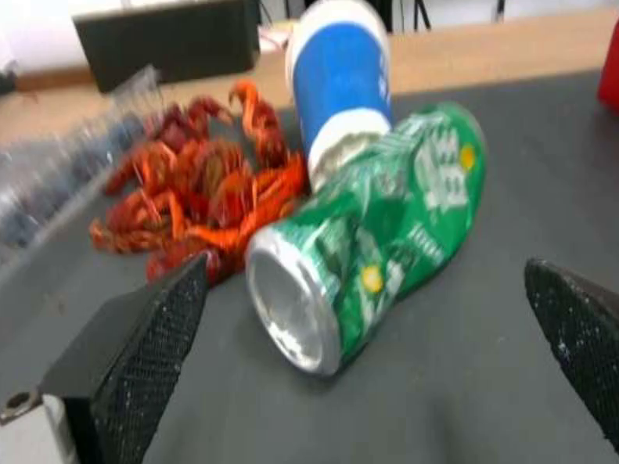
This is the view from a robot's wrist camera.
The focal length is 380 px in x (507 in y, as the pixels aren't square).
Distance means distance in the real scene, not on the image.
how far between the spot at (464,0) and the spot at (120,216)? Roughly 100.1 inches.
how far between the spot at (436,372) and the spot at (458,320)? Roughly 1.2 inches.
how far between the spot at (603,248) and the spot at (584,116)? Roughly 6.3 inches.
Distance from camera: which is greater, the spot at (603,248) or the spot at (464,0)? The spot at (464,0) is deeper.
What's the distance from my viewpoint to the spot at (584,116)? 12.4 inches from the camera.
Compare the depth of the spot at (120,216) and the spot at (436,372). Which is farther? The spot at (120,216) is farther.
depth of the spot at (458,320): 7.2 inches.
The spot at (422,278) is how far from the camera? The camera is 7.8 inches from the spot at (422,278).
